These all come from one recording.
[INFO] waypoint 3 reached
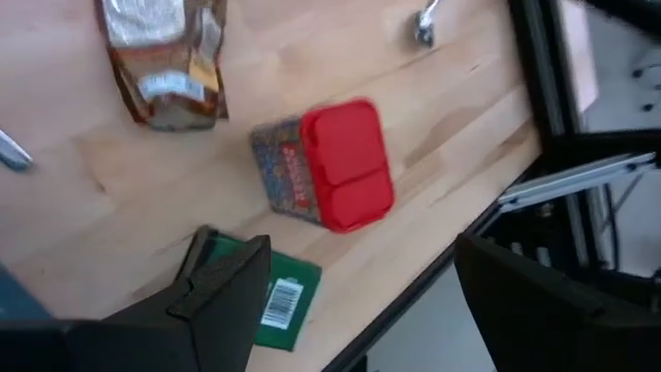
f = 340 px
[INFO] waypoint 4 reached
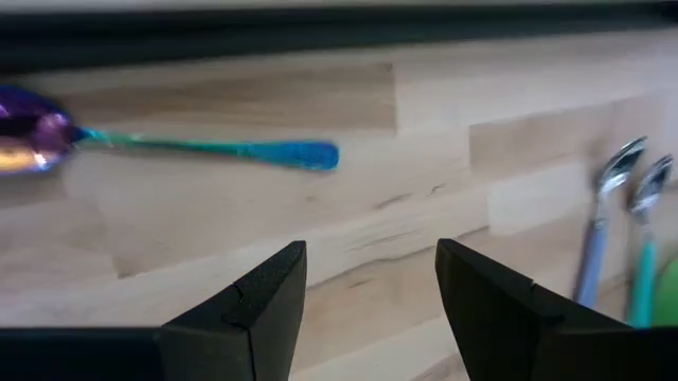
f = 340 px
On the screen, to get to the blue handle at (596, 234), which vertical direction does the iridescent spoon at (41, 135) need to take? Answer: down
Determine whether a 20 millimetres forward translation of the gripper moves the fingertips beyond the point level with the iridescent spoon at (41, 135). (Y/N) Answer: N
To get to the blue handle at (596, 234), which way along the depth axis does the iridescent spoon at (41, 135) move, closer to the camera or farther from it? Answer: farther
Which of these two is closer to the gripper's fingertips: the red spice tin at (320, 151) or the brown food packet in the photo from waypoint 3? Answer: the red spice tin
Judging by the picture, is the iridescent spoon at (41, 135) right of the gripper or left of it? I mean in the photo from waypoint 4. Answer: left
